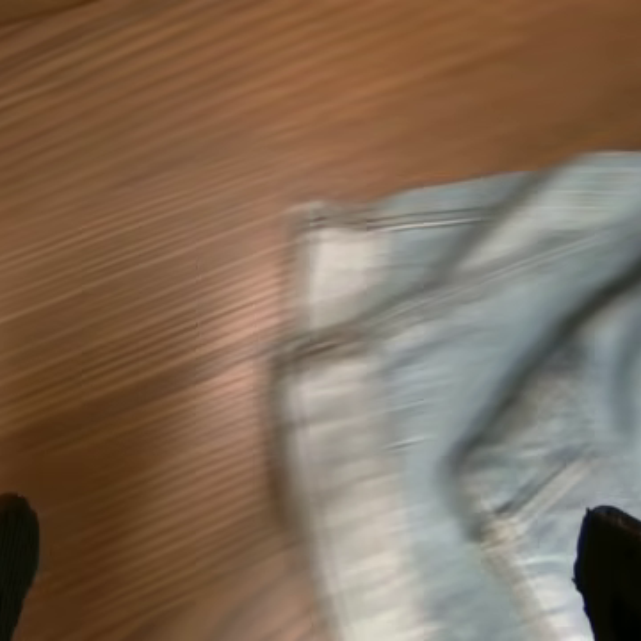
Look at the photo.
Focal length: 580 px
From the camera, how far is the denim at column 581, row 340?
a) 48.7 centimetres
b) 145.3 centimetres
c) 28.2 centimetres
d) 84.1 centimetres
c) 28.2 centimetres
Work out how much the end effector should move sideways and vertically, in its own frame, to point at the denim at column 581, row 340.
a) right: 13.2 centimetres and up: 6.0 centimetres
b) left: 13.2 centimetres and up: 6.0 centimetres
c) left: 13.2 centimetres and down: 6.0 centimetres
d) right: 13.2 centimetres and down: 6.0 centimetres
d) right: 13.2 centimetres and down: 6.0 centimetres
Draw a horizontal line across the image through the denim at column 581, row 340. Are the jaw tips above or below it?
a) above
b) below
b) below
